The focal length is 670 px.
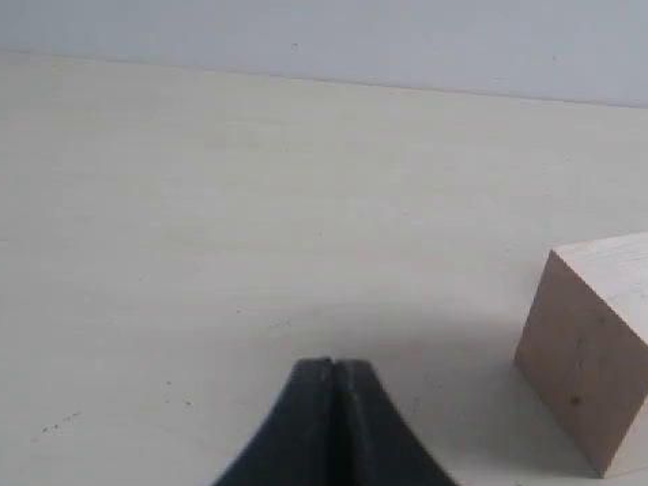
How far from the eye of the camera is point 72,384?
0.332 meters

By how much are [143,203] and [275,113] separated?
178 millimetres

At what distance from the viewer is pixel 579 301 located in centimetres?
31.2

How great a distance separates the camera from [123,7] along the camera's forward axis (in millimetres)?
623

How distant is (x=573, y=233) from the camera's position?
0.479m

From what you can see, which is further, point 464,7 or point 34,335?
point 464,7

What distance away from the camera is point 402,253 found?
0.442m

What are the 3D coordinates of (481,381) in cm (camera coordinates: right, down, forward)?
(8.3, 7.3, 35.6)

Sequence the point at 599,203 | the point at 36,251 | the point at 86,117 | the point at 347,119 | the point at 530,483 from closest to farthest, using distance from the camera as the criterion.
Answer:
the point at 530,483
the point at 36,251
the point at 599,203
the point at 86,117
the point at 347,119

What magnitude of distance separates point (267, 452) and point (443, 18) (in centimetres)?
59.5

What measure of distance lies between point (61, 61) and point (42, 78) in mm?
39

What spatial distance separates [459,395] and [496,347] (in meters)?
0.046

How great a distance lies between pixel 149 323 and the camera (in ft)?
1.214

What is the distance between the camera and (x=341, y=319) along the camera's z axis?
0.385 m

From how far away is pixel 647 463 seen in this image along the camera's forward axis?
1.041 ft

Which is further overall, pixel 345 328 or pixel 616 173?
pixel 616 173

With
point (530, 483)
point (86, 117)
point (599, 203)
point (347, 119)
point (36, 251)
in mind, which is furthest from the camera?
point (347, 119)

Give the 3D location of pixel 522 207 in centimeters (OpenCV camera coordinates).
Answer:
(14.9, -2.7, 50.2)

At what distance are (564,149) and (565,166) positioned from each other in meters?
0.032

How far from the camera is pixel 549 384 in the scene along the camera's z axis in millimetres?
342

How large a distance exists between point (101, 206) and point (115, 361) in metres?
0.146

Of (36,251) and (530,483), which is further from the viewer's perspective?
(36,251)

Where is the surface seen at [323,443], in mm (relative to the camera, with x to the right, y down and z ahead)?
(0, 26, 89)
